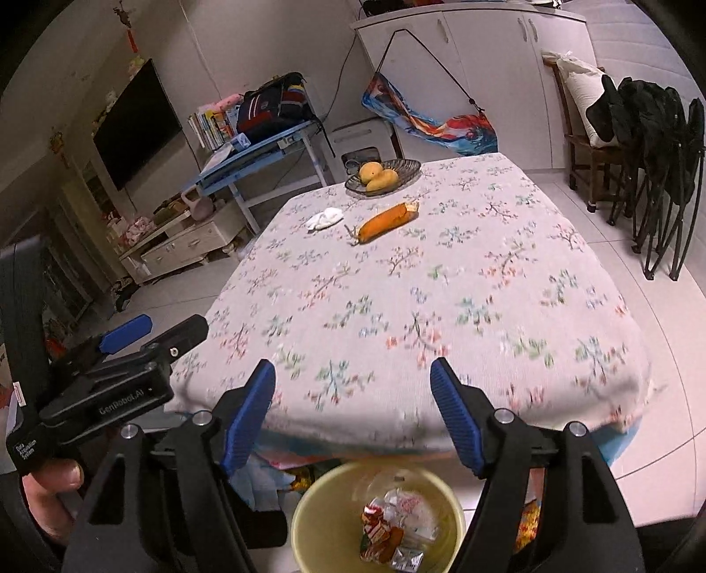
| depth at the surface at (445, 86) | 87cm |
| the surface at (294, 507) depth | 39cm |
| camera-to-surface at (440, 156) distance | 112cm |
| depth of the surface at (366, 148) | 118cm |
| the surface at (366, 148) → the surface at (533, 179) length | 87cm |
